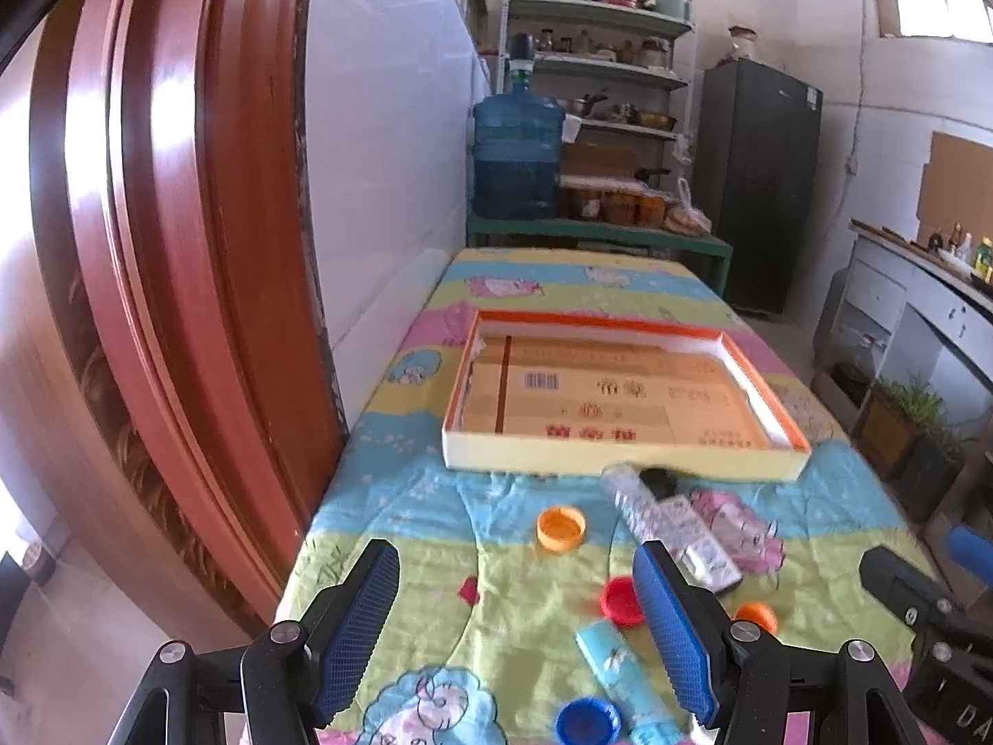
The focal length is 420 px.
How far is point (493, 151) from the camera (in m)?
1.01
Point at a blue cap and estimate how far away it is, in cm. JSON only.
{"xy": [589, 725], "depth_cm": 16.9}
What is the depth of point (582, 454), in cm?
30.0
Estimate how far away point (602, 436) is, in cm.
34.9
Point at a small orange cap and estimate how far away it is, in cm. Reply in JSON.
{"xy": [562, 527], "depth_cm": 27.0}
